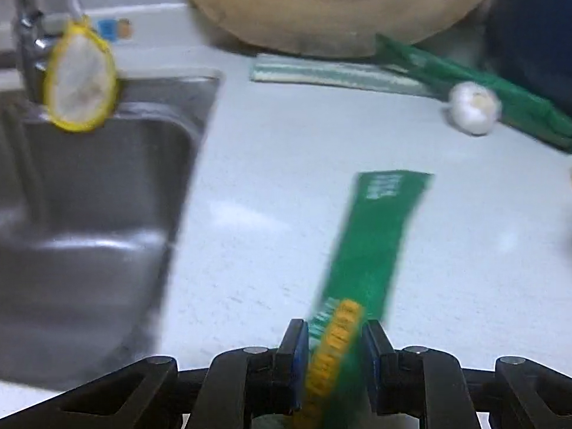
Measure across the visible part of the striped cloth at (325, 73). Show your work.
Physical size: about 18.6 cm
Edge pixels: (251, 67), (419, 82)
Size in pixels = sqrt((419 - 251)^2 + (82 - 67)^2) = 169 px
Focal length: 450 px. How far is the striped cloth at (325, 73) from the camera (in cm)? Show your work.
Depth = focal length * physical size / size in pixels = 450 * 18.6 / 169 = 49.5 cm
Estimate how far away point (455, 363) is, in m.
0.101
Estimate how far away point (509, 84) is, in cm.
42.2
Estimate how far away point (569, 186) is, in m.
0.377
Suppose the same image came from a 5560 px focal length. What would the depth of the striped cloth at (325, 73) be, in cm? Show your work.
Depth = focal length * physical size / size in pixels = 5560 * 18.6 / 169 = 611.9 cm
